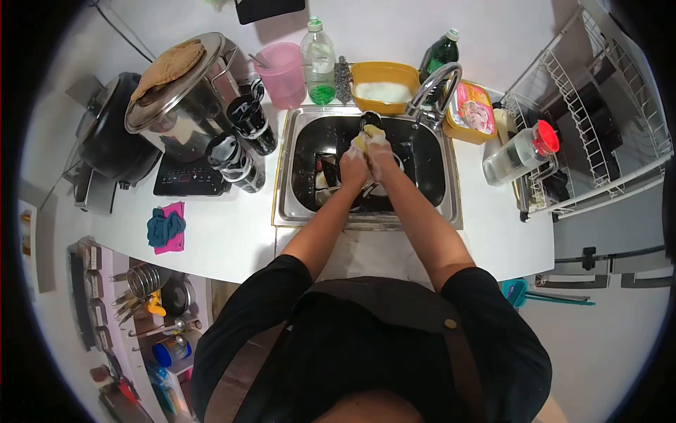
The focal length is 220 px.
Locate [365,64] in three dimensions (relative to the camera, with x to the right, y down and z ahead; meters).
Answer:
(0.052, -0.405, 0.517)

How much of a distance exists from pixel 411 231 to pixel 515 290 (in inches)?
60.62

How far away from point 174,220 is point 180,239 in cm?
5.7

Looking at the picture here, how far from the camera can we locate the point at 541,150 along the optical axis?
0.303m

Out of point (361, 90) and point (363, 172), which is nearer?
point (363, 172)

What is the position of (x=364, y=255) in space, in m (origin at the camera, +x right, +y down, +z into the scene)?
(0.038, 0.108, 0.478)

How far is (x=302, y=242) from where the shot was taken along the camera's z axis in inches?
14.50

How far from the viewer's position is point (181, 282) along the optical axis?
3.373 ft

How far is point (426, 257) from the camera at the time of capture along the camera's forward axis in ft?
1.168

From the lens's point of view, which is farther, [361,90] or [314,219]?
[361,90]

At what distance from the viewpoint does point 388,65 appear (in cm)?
51.0

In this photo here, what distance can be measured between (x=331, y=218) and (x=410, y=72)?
462 mm

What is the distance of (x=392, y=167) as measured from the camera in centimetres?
41.1

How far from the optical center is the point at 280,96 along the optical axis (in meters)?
0.524

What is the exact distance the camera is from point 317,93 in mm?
514

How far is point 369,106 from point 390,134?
0.534 ft

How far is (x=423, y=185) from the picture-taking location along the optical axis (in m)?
0.695

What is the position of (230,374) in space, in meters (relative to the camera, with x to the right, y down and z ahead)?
(-0.099, 0.141, 0.122)

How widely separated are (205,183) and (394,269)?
0.502 m

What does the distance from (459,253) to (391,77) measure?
1.629 ft
